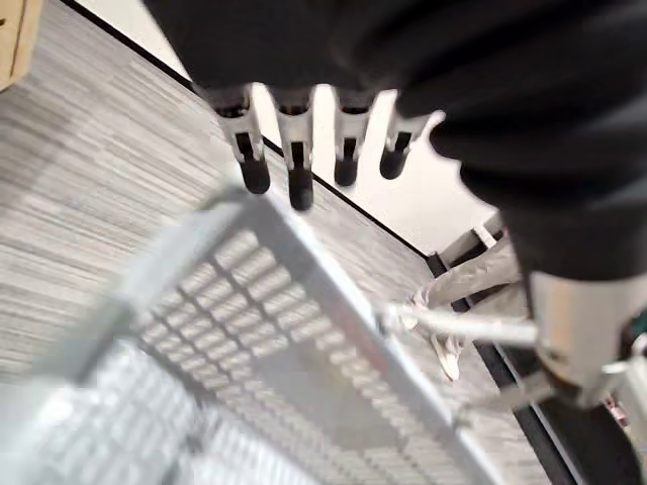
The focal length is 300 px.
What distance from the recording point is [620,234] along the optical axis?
0.065 metres

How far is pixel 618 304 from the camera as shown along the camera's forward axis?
0.323 ft

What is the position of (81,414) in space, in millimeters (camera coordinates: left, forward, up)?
(180, 219, -117)

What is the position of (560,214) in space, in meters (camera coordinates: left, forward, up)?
(-0.048, 0.064, 0.008)

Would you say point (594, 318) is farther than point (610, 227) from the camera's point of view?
Yes

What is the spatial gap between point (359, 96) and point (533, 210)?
0.274 feet

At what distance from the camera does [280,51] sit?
64 mm

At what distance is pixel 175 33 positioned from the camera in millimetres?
64

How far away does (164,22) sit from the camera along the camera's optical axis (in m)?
0.062

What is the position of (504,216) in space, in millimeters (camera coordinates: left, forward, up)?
(-44, 77, 9)

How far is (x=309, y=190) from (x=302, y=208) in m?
0.010

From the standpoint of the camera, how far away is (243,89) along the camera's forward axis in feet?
0.257

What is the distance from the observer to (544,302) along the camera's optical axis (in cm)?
10.8

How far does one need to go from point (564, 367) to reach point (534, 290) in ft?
0.226

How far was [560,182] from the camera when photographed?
0.064 meters

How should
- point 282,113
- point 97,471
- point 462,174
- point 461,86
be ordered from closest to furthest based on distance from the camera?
point 461,86 < point 462,174 < point 282,113 < point 97,471

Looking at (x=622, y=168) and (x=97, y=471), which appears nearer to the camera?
(x=622, y=168)

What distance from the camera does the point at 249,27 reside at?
61 millimetres

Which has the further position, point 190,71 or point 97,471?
point 97,471

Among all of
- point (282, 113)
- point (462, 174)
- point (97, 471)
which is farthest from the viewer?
point (97, 471)

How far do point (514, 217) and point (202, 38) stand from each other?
8.1cm

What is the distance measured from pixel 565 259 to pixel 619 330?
5.9 cm

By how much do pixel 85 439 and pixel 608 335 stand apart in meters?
0.310
